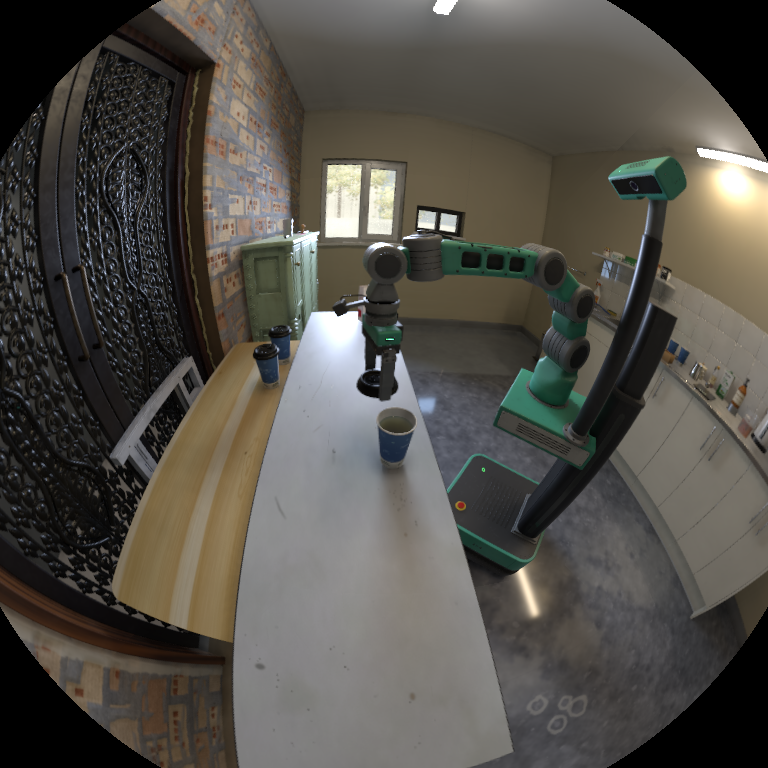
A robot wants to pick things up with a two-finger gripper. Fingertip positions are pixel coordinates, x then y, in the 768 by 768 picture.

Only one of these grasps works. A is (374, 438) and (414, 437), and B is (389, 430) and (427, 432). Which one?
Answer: A

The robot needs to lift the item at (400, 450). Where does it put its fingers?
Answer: [[375, 439], [414, 441]]

